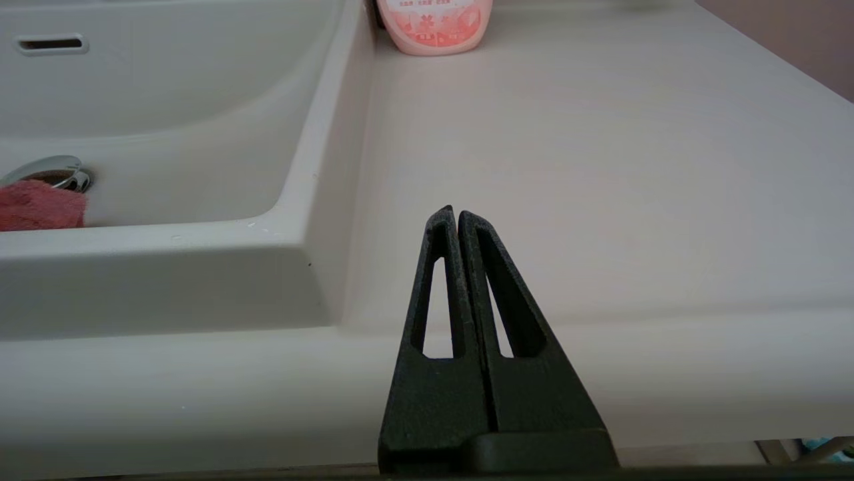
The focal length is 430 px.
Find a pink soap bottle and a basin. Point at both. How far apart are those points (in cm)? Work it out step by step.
Pink soap bottle: at (437, 27), depth ≈ 38.7 cm
Basin: at (200, 95), depth ≈ 41.9 cm
Difference in the image plane ≈ 23.8 cm
Depth difference = 41.9 - 38.7 = 3.2 cm
Total distance = √(difference in the image plane² + depth difference²) = √(23.8² + 3.2²) = 24.0 cm
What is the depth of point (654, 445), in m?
0.201
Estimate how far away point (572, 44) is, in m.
0.407
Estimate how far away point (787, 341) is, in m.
0.188
